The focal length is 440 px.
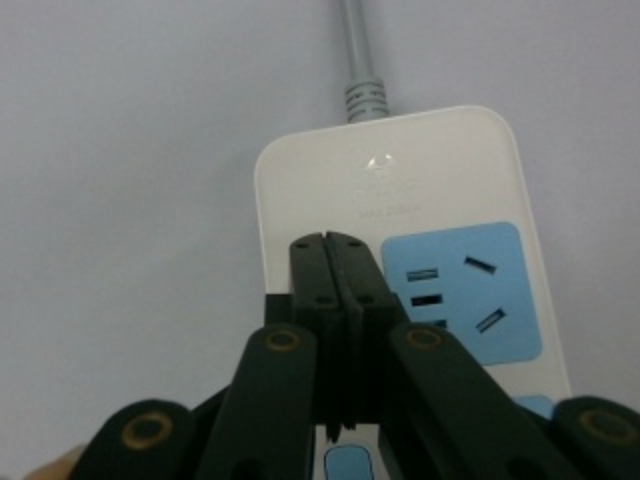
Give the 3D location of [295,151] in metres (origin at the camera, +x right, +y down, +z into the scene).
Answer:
(-0.007, -0.025, 0.123)

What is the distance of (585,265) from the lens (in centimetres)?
14.1

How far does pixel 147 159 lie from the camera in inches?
6.20

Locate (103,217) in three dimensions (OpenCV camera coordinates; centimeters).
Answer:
(-8.0, -0.9, 15.5)

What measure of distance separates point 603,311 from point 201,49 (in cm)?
16.5

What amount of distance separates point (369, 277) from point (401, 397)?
0.95 inches

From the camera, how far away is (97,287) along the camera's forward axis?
15.1cm

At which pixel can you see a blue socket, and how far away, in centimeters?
(463, 287), 11.3 centimeters

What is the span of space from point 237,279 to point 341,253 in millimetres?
66

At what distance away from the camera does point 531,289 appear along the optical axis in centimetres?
11.3

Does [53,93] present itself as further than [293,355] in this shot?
Yes

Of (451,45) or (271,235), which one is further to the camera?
(451,45)

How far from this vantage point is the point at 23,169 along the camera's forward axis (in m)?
0.160

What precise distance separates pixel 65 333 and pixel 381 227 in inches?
4.63

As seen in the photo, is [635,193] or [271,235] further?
[635,193]

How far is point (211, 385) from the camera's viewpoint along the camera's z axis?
0.142 m

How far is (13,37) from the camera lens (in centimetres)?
17.1

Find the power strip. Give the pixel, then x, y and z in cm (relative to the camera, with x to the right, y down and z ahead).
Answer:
(425,181), at (2.8, -1.6, 11.9)

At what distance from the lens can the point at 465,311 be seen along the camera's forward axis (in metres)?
0.112
